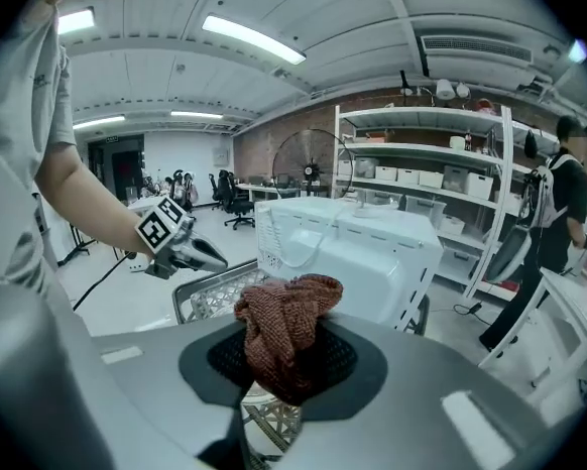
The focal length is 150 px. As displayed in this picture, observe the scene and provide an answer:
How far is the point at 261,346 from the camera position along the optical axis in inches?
2.83

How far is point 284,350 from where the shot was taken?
0.234 ft

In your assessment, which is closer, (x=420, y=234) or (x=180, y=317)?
(x=420, y=234)

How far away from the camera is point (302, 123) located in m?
2.69

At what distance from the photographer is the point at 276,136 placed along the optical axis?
324.8cm

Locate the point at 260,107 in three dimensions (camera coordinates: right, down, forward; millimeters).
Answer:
(-811, -3226, 3096)

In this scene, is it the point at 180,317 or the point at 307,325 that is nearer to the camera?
the point at 307,325

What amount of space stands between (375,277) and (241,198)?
3171 mm

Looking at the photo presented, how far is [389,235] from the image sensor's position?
0.22m

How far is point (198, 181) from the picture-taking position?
416.2cm

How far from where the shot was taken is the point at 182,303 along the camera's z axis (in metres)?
0.38

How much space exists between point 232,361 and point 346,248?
23.8 cm

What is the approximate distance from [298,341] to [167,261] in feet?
0.92

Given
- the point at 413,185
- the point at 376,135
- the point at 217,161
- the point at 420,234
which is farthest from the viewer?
the point at 217,161

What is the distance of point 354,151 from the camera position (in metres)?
1.85

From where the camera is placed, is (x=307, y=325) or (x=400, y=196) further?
(x=400, y=196)

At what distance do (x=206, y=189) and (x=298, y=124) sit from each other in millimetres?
3463

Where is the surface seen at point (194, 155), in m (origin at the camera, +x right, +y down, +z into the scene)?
(-3.084, -2.467, 3.871)

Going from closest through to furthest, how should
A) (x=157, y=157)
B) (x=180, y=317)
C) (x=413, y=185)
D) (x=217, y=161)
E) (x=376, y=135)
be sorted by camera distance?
(x=180, y=317)
(x=413, y=185)
(x=376, y=135)
(x=157, y=157)
(x=217, y=161)

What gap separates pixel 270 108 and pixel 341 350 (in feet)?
14.90

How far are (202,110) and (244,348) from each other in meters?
4.36

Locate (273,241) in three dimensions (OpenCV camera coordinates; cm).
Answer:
(-5.5, 1.9, 42.3)

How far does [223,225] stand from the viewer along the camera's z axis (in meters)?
3.06
